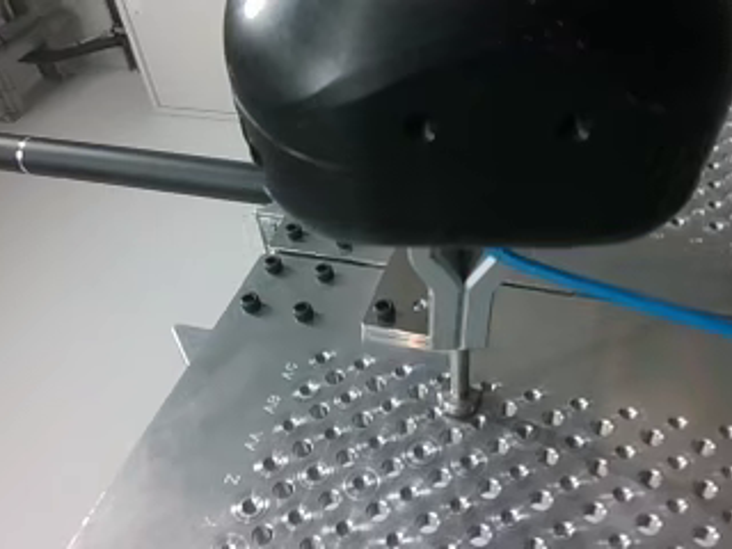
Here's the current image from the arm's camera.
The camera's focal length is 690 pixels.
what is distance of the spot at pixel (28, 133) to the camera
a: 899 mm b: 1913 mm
b
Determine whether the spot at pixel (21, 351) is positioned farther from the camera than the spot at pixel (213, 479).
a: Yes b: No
a
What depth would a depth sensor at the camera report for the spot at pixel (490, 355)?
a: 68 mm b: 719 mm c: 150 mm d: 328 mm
d
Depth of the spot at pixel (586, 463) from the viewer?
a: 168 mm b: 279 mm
b
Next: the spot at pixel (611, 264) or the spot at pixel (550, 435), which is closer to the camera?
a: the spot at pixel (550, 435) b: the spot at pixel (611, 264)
a
